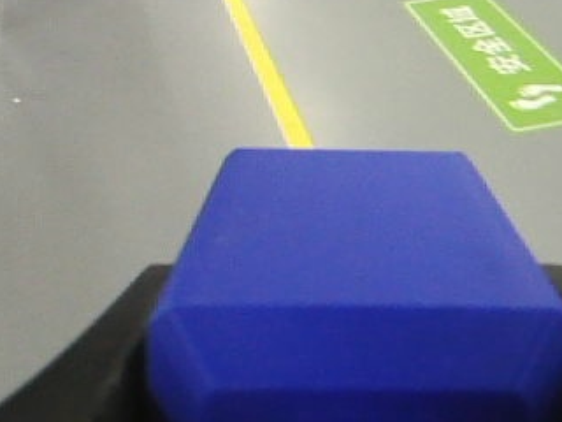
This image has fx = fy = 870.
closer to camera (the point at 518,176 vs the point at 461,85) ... the point at 518,176
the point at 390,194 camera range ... 0.13m
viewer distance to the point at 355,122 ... 1.97m
